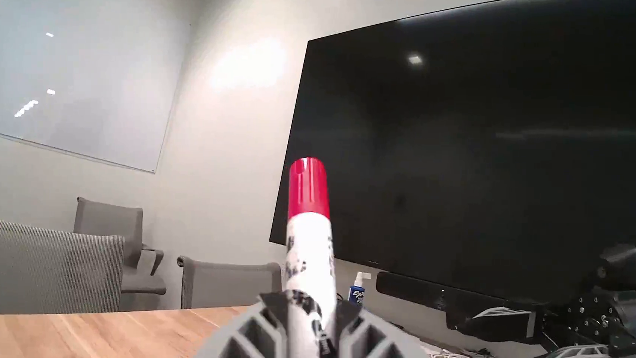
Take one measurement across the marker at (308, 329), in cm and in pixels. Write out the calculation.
Actual span ~ 1.3 cm
Edge pixels: (288, 330), (333, 329)
Span in the image = sqrt((333 - 288)**2 + (330 - 329)**2) = 45 px
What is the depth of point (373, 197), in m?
1.30
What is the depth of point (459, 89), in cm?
116.8
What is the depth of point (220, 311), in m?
1.07
